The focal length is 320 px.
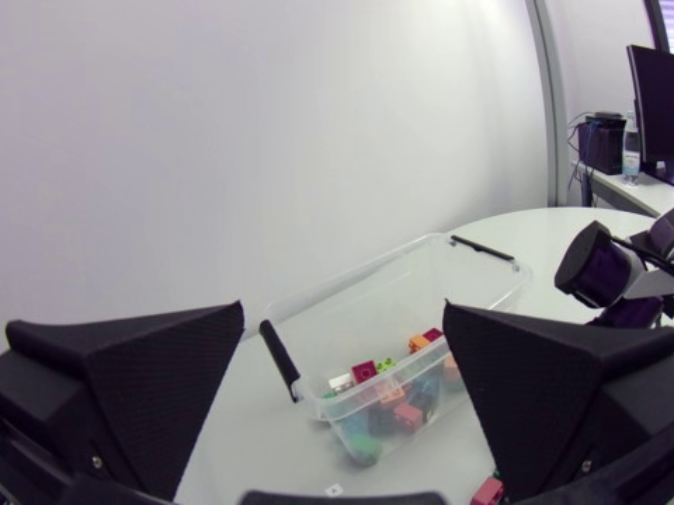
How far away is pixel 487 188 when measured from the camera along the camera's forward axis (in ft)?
3.151

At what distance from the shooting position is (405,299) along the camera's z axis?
0.458 m

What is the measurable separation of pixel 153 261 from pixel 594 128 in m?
1.551

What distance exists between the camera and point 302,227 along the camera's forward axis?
639 millimetres

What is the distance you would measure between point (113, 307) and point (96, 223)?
154 millimetres

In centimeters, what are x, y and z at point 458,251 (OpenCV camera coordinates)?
(16.6, 0.1, 41.5)

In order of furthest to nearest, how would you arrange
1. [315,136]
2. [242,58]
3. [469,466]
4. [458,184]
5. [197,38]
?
[458,184], [315,136], [242,58], [197,38], [469,466]

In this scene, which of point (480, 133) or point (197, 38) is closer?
point (197, 38)

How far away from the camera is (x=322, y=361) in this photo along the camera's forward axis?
419 millimetres

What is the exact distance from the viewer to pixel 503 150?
3.169ft

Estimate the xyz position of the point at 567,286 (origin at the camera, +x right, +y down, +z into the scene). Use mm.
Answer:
(184, 31, 206)

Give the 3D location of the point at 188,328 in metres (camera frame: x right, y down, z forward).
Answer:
(-0.037, 0.019, 0.072)

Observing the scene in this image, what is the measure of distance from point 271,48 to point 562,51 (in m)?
1.803

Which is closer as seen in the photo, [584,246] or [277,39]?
[584,246]

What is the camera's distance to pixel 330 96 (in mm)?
592

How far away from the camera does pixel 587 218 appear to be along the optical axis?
0.713 metres

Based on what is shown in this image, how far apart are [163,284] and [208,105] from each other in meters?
0.325

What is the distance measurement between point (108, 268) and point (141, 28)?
0.413 m

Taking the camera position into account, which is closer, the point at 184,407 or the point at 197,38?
the point at 184,407

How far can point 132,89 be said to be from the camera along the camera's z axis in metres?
0.388

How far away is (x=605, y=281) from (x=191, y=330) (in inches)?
10.19

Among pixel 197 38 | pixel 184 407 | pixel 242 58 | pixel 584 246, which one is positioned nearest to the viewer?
pixel 184 407

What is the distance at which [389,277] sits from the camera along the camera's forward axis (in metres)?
0.440
